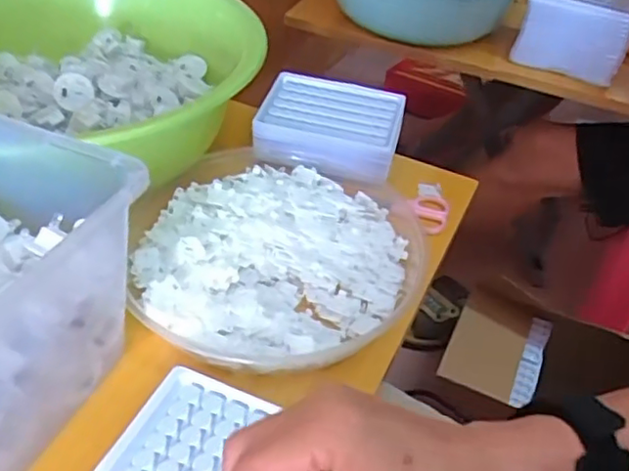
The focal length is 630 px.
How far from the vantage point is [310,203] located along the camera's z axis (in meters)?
0.538

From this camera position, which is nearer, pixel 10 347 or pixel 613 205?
pixel 10 347

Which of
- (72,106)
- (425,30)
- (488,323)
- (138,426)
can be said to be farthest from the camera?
(488,323)

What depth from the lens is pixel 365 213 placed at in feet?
1.775

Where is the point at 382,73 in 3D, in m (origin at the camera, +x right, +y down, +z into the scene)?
(0.180, -0.424, 1.638)

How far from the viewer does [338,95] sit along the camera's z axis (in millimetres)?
625

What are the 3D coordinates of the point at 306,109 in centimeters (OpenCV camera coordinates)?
(-0.7, -12.2, 61.0)

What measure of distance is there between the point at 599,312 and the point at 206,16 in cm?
80.0

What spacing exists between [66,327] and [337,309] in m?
0.194

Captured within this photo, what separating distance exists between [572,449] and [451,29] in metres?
0.674

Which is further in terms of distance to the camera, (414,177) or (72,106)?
(414,177)

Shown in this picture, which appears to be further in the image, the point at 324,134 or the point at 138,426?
the point at 324,134

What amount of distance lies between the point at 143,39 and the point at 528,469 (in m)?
0.592

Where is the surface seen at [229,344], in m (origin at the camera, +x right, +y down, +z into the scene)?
(-0.058, 0.075, 0.434)

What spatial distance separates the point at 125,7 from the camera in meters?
0.670

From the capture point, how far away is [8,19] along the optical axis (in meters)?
0.609

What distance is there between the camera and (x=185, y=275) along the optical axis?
46.7 centimetres

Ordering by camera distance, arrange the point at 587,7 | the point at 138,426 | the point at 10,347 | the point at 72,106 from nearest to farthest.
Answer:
the point at 10,347, the point at 138,426, the point at 72,106, the point at 587,7

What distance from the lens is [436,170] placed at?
0.631 m

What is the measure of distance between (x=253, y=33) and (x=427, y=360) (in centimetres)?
66.7

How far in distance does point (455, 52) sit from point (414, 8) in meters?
0.079

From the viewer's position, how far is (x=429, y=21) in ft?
2.677

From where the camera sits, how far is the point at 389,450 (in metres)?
0.250
